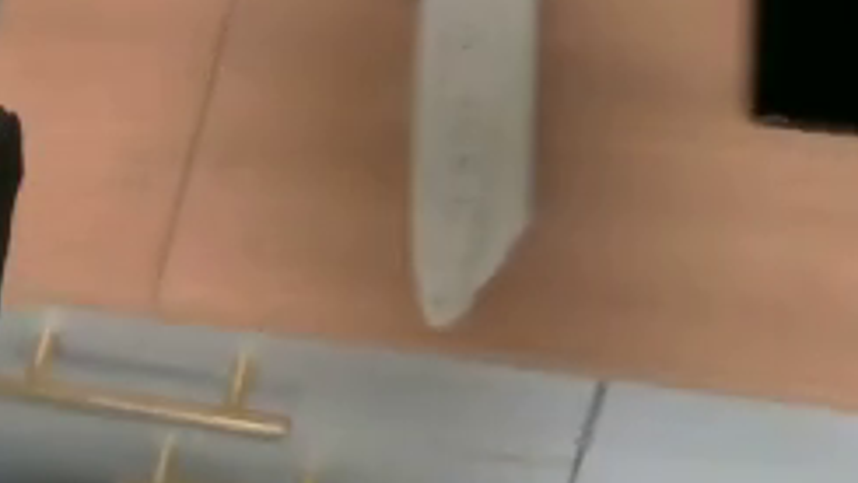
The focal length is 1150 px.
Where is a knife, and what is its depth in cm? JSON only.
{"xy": [481, 106], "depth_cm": 41.9}
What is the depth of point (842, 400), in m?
0.382
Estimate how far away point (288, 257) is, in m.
0.413
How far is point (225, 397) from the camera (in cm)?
53.8
